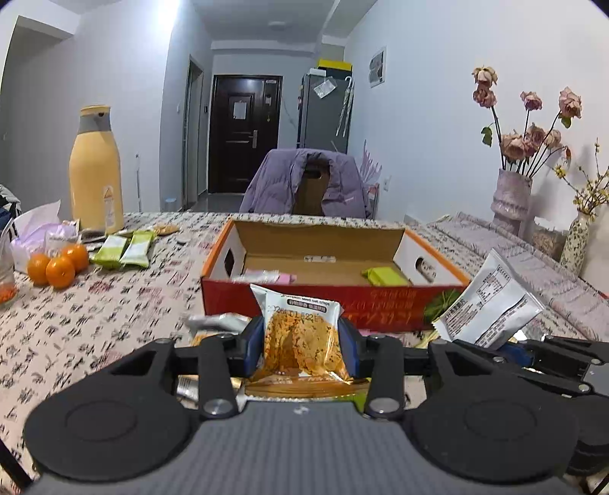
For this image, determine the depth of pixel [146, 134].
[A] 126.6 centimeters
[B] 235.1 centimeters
B

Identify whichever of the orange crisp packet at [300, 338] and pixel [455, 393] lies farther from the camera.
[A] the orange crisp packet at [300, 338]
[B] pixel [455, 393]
A

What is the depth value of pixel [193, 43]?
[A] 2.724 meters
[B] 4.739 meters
A

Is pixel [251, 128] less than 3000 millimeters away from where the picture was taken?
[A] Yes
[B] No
B

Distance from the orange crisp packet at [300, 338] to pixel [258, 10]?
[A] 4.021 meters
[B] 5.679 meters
A

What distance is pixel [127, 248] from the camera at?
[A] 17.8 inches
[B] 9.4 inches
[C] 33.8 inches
A

